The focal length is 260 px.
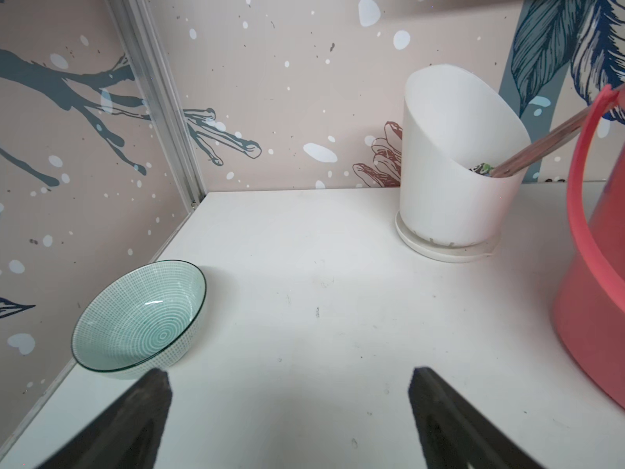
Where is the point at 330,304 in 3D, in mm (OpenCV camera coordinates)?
(18, 70, 288)

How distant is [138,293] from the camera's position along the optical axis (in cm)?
26.1

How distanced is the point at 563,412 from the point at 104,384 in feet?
1.225

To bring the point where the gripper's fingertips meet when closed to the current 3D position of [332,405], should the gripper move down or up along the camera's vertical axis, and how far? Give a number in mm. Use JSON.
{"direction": "down", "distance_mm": 78}

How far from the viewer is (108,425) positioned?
0.063 m

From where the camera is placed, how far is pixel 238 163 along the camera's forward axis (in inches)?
20.37

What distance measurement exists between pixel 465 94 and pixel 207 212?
1.316 feet

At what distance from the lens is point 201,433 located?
0.663 ft

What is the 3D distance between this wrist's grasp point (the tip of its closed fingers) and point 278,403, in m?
0.147

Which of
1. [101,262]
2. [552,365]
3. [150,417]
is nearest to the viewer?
[150,417]

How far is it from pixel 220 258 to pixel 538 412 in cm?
33.9

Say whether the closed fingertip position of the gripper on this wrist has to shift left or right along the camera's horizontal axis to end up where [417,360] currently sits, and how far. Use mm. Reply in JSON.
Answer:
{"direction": "right", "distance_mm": 98}

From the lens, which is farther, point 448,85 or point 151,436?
point 448,85

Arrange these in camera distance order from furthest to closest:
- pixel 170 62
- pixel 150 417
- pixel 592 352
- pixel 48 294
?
pixel 170 62 > pixel 48 294 > pixel 592 352 > pixel 150 417

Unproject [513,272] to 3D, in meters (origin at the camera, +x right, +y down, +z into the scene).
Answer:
(0.217, 0.038, 0.307)

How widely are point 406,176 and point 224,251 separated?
25.3cm

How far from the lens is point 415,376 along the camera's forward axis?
9.9 centimetres

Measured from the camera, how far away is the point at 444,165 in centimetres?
25.8

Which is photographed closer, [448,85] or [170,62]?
[448,85]

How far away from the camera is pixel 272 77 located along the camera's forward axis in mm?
432

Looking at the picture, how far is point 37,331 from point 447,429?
0.393 m

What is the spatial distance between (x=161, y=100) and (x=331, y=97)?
0.944 ft

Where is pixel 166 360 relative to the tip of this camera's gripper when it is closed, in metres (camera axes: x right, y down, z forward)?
(-0.108, 0.045, 0.106)

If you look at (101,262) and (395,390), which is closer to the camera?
(395,390)

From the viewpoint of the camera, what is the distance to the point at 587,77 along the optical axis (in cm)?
41.5

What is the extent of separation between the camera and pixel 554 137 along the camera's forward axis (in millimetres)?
238

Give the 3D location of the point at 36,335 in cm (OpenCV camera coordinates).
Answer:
(-30.3, 10.4, 26.6)
